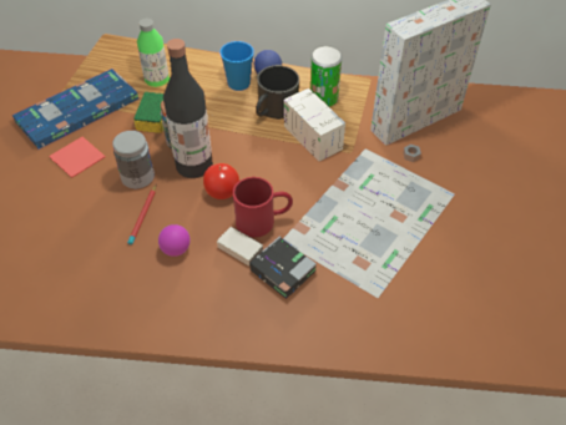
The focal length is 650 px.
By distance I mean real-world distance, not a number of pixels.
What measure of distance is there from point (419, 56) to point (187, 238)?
0.551 meters

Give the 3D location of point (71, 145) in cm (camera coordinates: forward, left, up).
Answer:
(136.2, 44.0, 14.1)

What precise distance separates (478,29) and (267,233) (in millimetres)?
577

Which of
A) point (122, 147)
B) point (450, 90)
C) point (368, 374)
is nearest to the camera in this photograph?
point (368, 374)

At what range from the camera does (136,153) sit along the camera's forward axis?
4.000 ft

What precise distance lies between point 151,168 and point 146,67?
11.41 inches

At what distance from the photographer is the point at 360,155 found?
1.351 meters

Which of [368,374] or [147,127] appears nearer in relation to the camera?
[368,374]

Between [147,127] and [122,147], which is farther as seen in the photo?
[147,127]

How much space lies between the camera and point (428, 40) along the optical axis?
3.922 ft

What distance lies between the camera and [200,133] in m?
1.224

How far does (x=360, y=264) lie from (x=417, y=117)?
1.227 ft

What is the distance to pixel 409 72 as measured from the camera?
48.58 inches

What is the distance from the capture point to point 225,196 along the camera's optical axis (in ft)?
4.083

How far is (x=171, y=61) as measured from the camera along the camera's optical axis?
1114 mm

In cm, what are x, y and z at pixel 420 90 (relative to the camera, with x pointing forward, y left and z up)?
(129.6, -27.8, 24.7)

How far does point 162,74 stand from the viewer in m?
1.464
